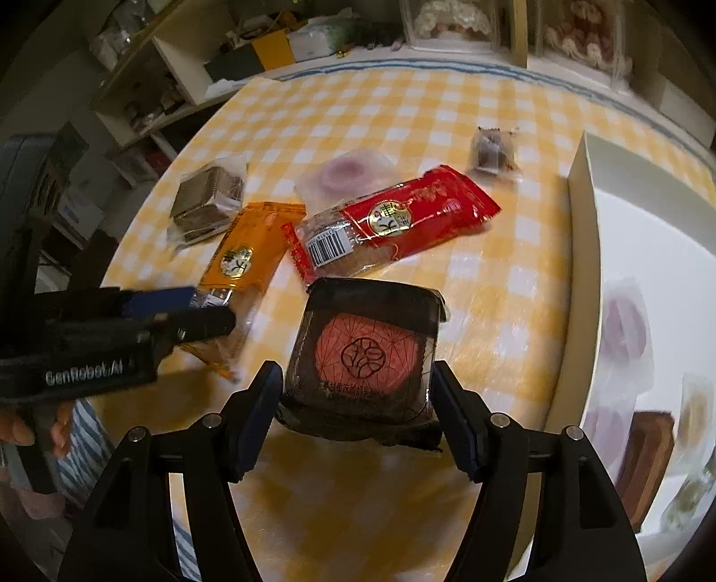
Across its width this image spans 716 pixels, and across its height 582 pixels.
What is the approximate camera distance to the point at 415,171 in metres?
0.188

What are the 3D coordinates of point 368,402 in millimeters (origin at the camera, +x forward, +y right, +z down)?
(99, 6, 42)

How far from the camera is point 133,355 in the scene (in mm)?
78

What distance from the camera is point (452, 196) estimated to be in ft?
0.467

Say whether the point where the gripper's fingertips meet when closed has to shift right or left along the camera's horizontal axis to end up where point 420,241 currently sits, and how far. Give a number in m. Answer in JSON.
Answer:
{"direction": "right", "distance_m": 0.036}

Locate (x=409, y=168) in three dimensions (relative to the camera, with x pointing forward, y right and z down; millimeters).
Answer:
(190, 42, -93)

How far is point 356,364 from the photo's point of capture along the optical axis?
10.8cm

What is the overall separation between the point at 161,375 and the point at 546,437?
240mm

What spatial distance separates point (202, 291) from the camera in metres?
0.152

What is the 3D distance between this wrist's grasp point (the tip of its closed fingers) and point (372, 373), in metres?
0.025

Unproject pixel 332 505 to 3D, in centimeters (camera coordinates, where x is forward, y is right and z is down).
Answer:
(11.6, -1.1, 11.4)

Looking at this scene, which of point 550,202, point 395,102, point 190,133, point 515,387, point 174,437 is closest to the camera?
point 174,437

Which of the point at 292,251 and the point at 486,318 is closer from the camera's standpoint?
the point at 486,318

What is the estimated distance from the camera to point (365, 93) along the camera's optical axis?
24.4 cm

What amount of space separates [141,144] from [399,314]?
1.235 meters

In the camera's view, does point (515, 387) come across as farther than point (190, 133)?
No

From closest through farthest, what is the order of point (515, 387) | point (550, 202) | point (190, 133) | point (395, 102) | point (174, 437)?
1. point (174, 437)
2. point (515, 387)
3. point (550, 202)
4. point (395, 102)
5. point (190, 133)

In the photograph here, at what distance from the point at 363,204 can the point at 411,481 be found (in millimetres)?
151

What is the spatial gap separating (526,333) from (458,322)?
4.1 cm

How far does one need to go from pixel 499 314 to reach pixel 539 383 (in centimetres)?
4.6

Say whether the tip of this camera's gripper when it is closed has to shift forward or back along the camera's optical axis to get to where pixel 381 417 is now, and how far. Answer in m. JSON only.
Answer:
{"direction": "back", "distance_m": 0.034}

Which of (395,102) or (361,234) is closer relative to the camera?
(361,234)

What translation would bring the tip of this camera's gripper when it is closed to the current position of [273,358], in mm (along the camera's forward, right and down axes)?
(29, -49, 3)

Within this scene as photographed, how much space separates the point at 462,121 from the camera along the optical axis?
0.644ft

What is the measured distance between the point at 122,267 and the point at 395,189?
0.966 ft

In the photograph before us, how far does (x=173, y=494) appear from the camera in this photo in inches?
5.01

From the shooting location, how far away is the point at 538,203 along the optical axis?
153mm
